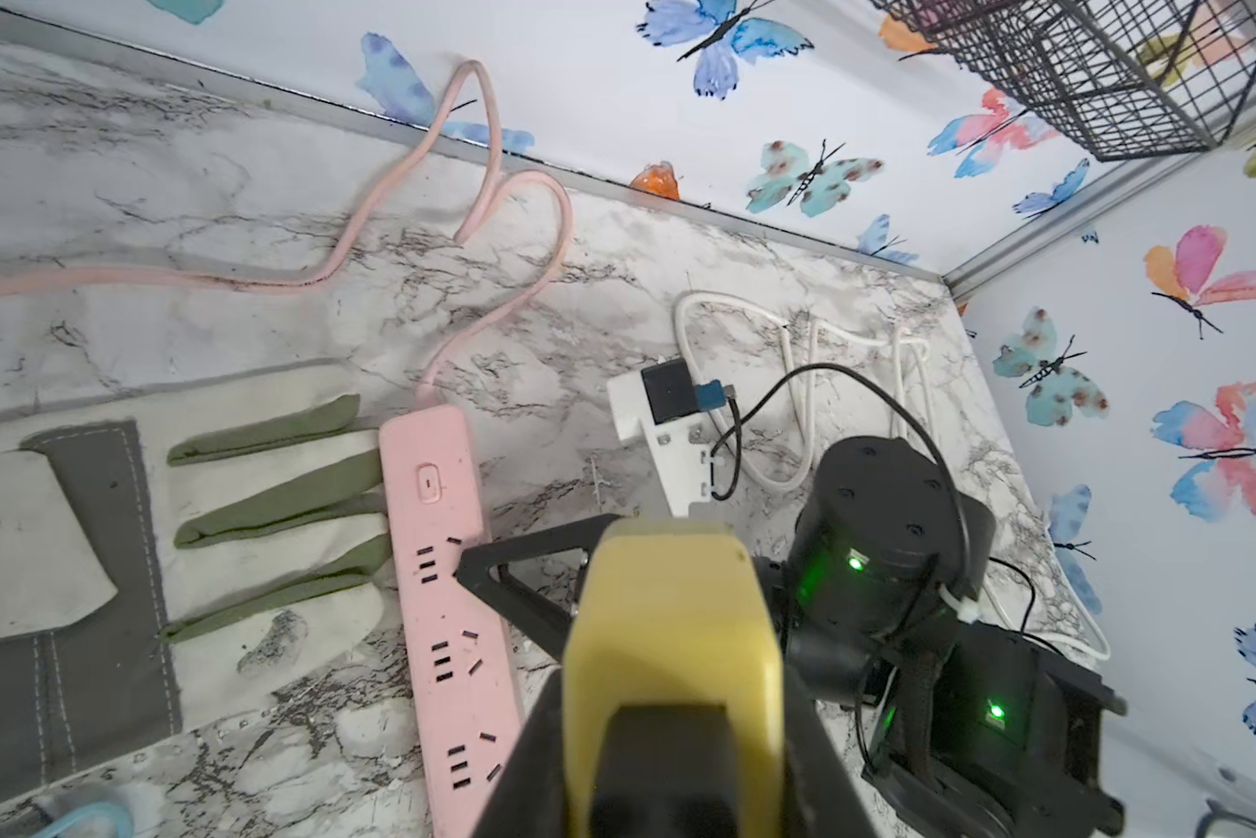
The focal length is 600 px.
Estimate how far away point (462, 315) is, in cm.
39.1
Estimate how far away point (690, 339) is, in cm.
50.2
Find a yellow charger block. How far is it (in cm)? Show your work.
Position in the image: (670, 641)
Edges: (563, 698), (782, 696)
Span in pixels = √((782 − 563)² + (698 − 696)²) = 219 px
Real span ≈ 2.5 cm
Depth = focal length × real span ÷ span in pixels = 600 × 2.5 ÷ 219 = 6.8 cm
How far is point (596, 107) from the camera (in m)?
0.47
